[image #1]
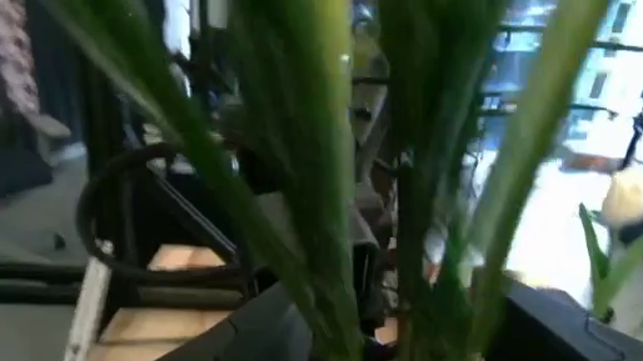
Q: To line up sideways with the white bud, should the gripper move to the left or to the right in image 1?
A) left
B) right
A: B
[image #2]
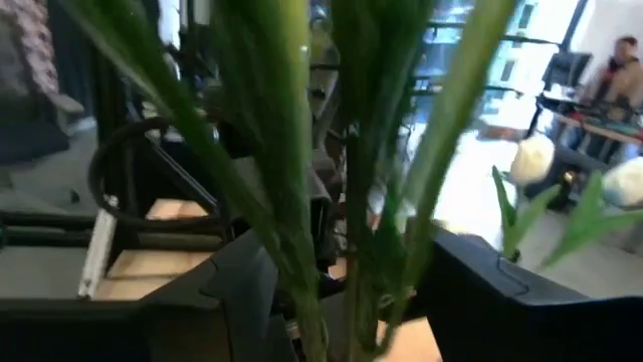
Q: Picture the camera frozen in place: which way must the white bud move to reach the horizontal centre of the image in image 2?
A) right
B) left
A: B
